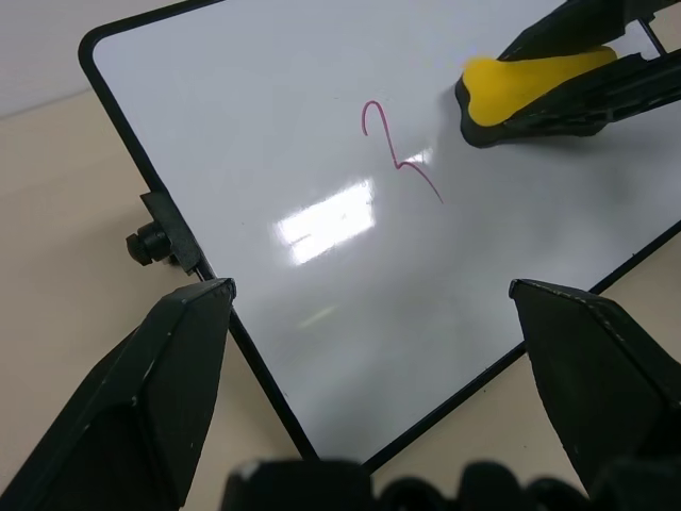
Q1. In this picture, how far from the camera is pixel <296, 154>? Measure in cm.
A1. 16.9 cm

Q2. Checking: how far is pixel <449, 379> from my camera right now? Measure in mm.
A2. 168 mm

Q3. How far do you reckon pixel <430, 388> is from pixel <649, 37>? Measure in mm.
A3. 232 mm

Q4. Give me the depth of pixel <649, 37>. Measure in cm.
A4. 23.2 cm

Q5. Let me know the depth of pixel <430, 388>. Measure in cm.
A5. 16.6 cm

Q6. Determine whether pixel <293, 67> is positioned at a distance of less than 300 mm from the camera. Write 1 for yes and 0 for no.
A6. 1

